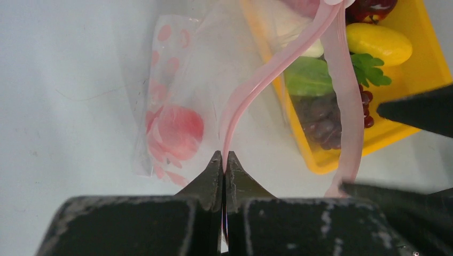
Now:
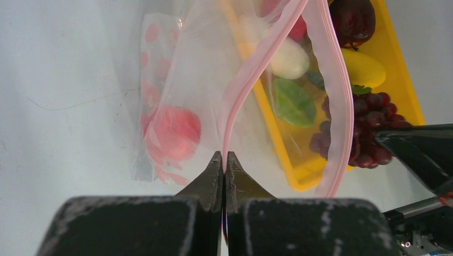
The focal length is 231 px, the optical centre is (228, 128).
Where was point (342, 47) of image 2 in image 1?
[361, 22]
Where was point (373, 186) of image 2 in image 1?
[401, 170]
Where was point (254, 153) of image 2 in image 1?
[271, 138]
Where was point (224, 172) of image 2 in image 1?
on the gripper
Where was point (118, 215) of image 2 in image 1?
on the gripper
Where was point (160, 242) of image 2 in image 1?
on the gripper
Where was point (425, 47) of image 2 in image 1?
out of view
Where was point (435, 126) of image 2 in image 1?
out of view
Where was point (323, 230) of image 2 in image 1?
on the gripper
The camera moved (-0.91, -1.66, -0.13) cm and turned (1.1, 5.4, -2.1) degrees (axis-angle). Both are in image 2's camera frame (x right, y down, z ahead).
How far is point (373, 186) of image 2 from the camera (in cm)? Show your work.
Match in image 1: (401, 170)
Lens distortion: small
Corrected for the turn = (401, 170) rotated by (-1.1, -5.4, 2.1) degrees = (368, 177)
Disparity in y = 177 - 186 = -9 px, too small to triangulate
Depth ~ 42.6 cm
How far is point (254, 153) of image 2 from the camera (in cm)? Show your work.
Match in image 1: (271, 138)
Lens distortion: small
Corrected for the turn = (271, 138) rotated by (-1.1, -5.4, 2.1) degrees = (248, 143)
Disparity in y = 143 - 153 = -10 px
Pixels from centre = 143 - 128 = 15 px
Depth = (focal length * move down - pixels from centre * move ahead) / disparity = (231 * (-1.66) - 15 * (-0.13)) / (-10) = (-383.46 - (-1.95)) / (-10) = -381.51 / (-10) = 38.2 cm
